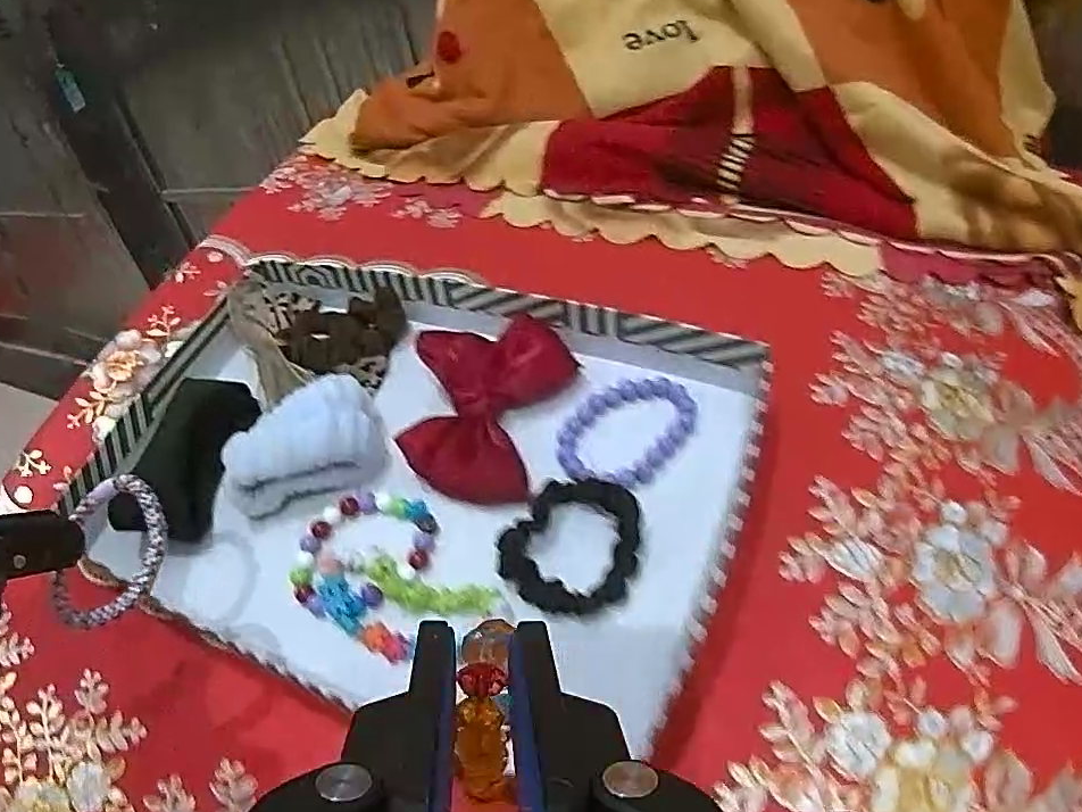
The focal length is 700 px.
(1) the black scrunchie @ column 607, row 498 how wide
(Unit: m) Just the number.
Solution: 0.062
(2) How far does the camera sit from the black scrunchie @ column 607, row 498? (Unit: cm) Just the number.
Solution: 30.6
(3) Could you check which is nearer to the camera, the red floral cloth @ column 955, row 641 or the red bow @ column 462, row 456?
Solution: red floral cloth
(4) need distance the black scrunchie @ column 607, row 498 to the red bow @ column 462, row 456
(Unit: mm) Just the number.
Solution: 74
